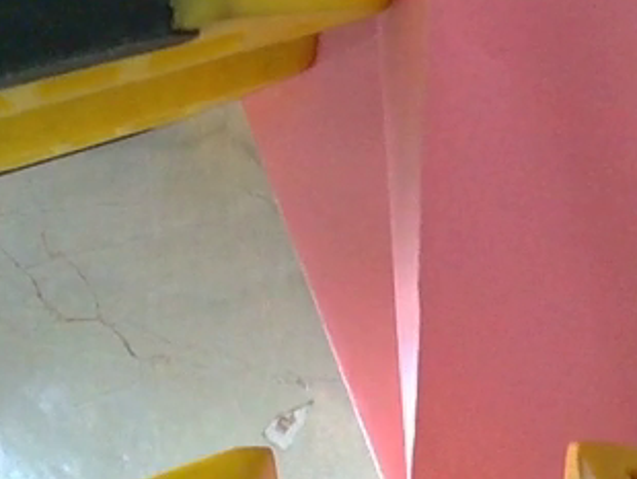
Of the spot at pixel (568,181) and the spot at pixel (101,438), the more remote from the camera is the spot at pixel (101,438).
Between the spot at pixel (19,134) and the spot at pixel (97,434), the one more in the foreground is the spot at pixel (19,134).
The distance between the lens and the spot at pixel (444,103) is 120 mm.
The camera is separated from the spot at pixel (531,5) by 114 mm.
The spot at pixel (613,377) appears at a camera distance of 110 mm.
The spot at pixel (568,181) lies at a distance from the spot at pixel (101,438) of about 106 mm.
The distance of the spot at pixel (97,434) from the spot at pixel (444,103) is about 97 mm.
